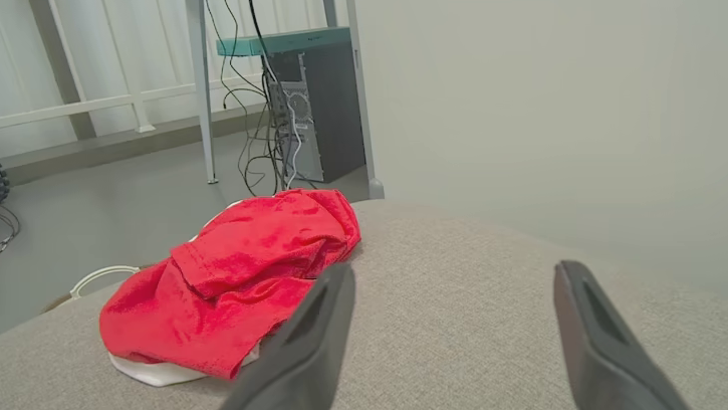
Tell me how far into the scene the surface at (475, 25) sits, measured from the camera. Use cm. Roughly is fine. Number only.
76
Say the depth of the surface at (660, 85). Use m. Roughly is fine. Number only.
0.57
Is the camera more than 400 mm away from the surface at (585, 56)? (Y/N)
Y
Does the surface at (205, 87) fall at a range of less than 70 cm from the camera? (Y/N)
N
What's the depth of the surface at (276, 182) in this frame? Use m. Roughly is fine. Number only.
1.94
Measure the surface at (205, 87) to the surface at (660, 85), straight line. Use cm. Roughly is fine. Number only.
154
